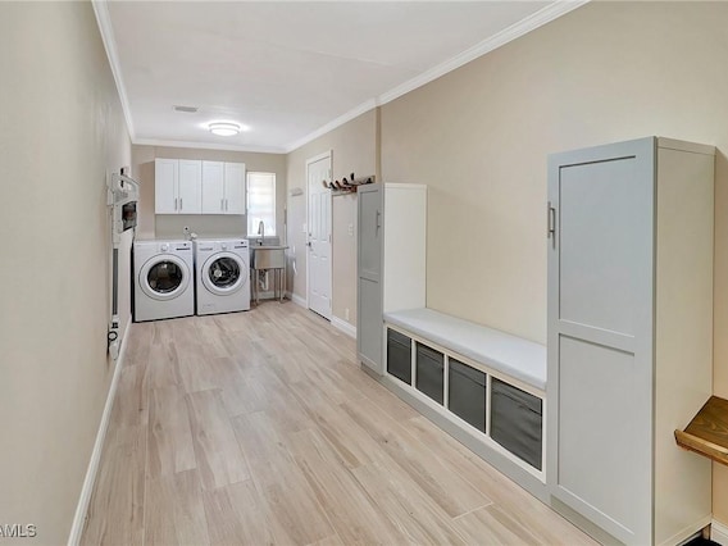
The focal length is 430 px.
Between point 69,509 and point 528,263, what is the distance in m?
2.65

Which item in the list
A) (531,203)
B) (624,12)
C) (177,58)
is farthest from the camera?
(177,58)

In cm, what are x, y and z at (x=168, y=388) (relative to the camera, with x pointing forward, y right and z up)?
(353, -160, -95)

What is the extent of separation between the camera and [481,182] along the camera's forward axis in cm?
316

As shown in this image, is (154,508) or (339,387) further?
(339,387)

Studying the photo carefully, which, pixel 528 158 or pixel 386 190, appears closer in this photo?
pixel 528 158

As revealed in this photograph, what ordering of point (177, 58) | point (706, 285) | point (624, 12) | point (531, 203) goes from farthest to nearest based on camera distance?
point (177, 58) → point (531, 203) → point (624, 12) → point (706, 285)

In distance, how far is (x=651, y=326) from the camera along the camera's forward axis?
64.5 inches

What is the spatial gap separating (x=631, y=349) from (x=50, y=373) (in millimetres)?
2118

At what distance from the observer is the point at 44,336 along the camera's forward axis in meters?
1.40

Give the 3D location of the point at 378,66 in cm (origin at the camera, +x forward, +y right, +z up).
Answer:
(352, 12, 168)

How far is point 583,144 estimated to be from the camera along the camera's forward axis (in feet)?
7.94

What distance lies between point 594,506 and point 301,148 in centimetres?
600

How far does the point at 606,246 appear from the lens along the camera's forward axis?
1795 mm

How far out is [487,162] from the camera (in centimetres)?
309

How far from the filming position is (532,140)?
2.73 m

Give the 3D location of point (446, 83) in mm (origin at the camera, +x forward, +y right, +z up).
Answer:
(3481, 660, 1510)

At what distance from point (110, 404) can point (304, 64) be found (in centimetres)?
296

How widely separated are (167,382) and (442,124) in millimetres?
3150

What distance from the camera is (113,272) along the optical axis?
3.28 meters

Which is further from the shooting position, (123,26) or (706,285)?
(123,26)

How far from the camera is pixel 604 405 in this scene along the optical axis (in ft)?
5.96

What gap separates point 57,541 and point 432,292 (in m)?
2.91
